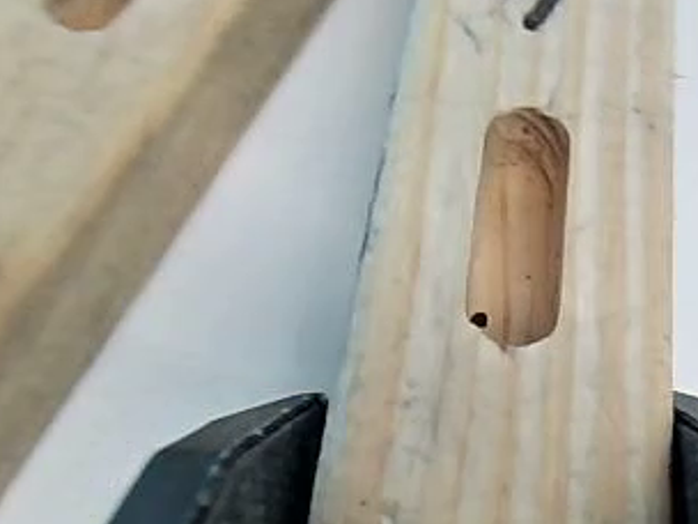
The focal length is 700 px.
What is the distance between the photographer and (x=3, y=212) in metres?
0.112

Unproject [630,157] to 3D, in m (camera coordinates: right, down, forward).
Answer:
(0.040, -0.015, 0.099)

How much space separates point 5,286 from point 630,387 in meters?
0.084

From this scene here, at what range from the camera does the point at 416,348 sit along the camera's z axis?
0.289 ft

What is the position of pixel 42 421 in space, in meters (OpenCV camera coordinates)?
(-0.045, 0.024, 0.110)

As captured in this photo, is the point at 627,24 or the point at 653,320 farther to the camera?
the point at 627,24

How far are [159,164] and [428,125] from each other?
4.4 cm

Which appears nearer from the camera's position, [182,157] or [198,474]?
[198,474]

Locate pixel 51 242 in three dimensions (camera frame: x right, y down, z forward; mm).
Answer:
(-41, -2, 109)

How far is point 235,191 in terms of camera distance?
131 mm

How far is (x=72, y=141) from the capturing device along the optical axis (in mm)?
118

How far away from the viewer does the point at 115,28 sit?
131mm

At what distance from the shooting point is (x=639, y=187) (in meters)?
0.096

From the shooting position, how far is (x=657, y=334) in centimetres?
8.4

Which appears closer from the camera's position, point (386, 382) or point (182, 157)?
point (386, 382)

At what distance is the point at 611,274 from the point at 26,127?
3.55 inches

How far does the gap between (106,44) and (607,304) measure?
9.1 centimetres

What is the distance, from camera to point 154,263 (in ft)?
0.406

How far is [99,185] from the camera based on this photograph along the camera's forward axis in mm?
114

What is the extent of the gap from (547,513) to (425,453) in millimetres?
16
